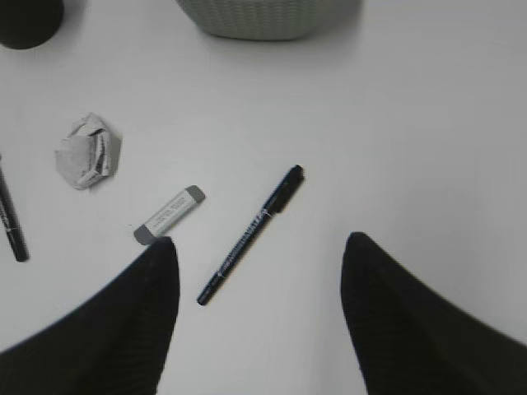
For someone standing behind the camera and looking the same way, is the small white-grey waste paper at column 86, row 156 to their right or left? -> Left
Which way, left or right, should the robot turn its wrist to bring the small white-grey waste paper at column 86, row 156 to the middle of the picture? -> Left
